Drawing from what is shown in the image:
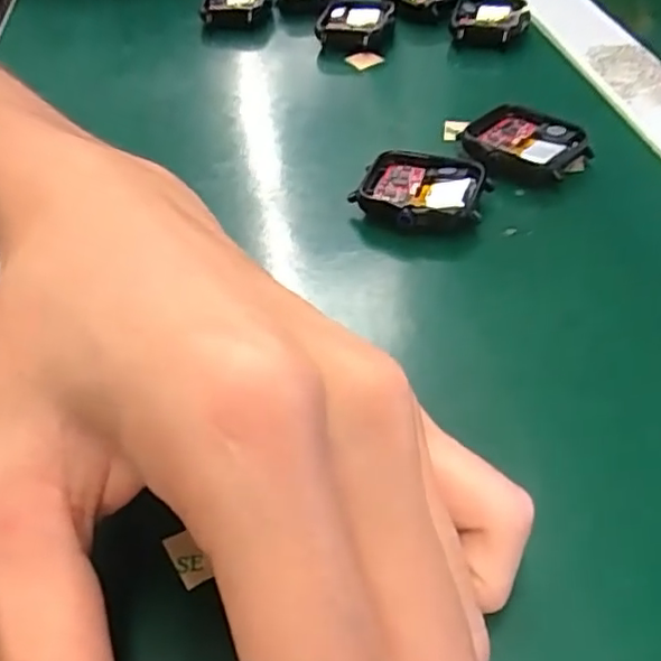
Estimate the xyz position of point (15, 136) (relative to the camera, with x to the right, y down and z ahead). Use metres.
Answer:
(-0.082, -0.050, 0.180)

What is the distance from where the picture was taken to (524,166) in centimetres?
26.8

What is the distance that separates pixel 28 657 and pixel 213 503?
0.145 feet

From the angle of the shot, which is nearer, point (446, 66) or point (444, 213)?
point (444, 213)

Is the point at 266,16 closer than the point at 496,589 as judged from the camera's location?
No

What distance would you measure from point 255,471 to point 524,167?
0.694 feet

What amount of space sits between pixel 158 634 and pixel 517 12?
13.54 inches

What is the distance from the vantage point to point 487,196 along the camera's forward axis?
0.861ft

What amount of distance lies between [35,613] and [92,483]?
2.3 centimetres

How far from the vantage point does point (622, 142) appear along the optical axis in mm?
287

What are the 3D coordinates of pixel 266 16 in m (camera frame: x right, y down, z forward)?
(-0.037, -0.179, 0.404)

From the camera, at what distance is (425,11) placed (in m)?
0.382

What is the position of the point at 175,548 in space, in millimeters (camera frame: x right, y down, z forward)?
(-38, 54, 164)

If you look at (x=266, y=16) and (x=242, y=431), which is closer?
(x=242, y=431)

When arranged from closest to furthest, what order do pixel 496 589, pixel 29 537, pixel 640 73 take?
pixel 29 537 < pixel 496 589 < pixel 640 73

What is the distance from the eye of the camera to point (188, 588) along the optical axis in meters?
0.158

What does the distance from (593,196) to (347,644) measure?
0.227 metres

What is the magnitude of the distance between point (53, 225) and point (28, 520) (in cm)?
6.6

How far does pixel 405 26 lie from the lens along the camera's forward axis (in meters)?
0.392

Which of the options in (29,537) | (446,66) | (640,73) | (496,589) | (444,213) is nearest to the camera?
(29,537)

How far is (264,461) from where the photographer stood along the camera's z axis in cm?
9.3

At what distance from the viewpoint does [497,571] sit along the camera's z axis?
0.140 metres

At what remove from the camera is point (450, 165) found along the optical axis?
0.265 m
